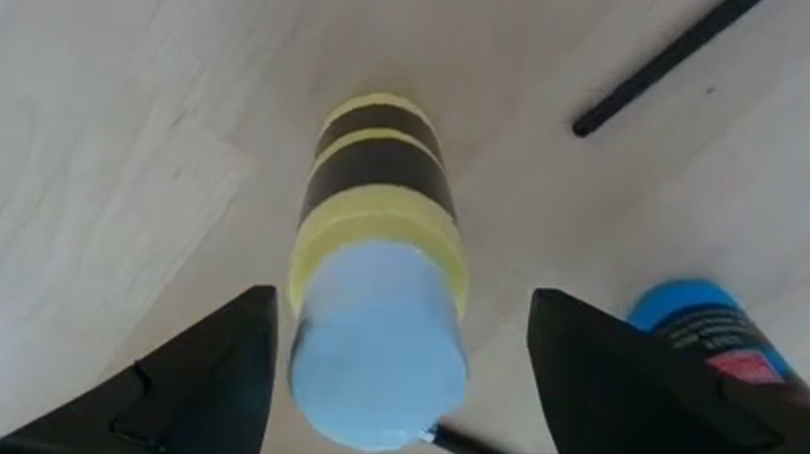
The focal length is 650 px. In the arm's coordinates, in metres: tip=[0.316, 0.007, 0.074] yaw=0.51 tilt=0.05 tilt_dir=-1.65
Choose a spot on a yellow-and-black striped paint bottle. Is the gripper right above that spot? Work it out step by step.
Yellow-and-black striped paint bottle: pixel (377, 265)
Where the gripper would land: (402, 315)
Offset right in the picture ≈ -0.004 m
Offset up in the picture ≈ 0.011 m
Picture right, in the arm's axes = (cos(yaw), sin(yaw)) = (cos(0.51), sin(0.51)) = (0.873, 0.488)
Picture up, in the arm's axes = (-sin(yaw), cos(yaw)) = (-0.488, 0.873)
Move = offset right × picture right + offset up × picture up = -0.004 × (0.873, 0.488) + 0.011 × (-0.488, 0.873) = (-0.009, 0.008) m
Target = tip + move = (0.316, 0.007) + (-0.009, 0.008) = (0.307, 0.015) m
Length of the move = √((-0.009)² + 0.008²) = 0.012 m
Lined up (within 0.02 m)? 0.012 < 0.02, so yes
